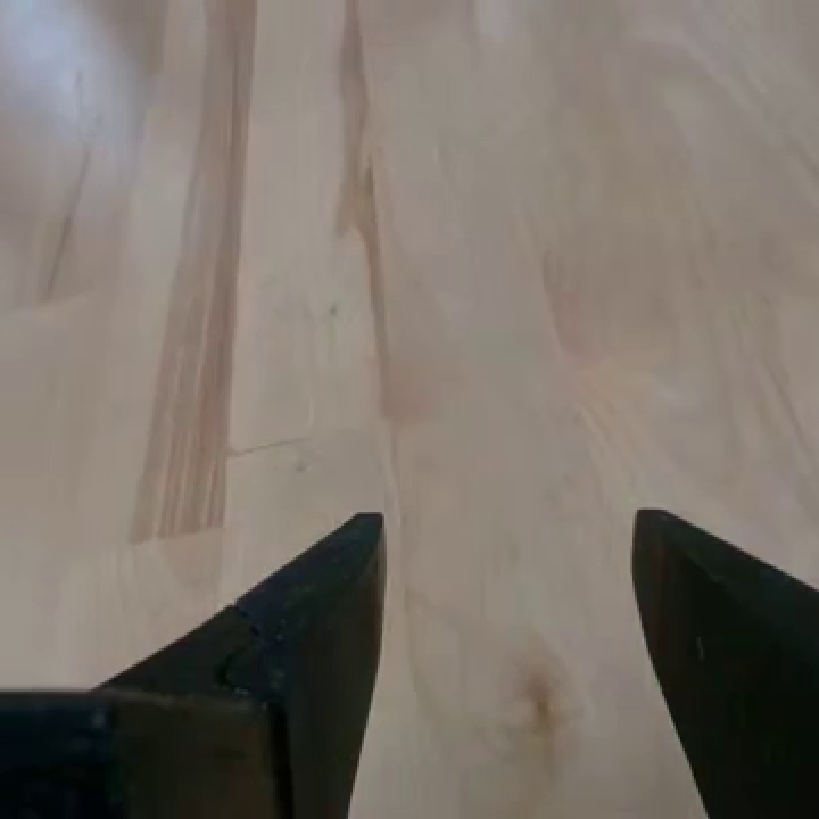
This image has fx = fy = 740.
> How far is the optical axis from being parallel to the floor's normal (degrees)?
36°.
